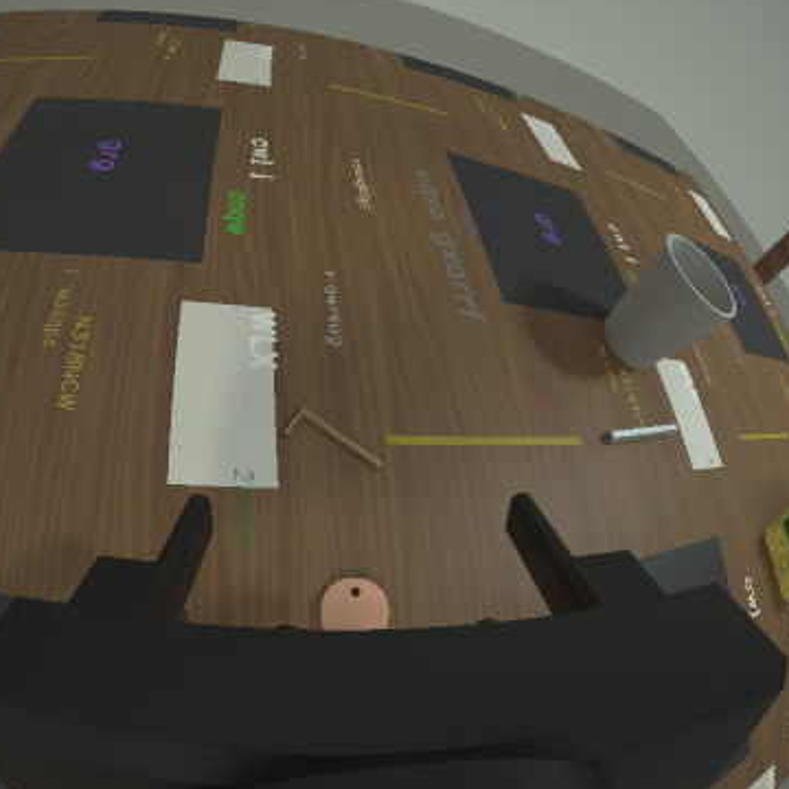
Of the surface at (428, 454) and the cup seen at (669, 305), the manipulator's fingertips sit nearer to the surface at (428, 454).
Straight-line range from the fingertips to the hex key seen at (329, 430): 6.7 centimetres.
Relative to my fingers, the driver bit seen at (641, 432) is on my right.
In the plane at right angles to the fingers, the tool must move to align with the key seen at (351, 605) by 0.2 centimetres left and 4.9 centimetres down.
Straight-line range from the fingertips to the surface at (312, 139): 27.5 centimetres.
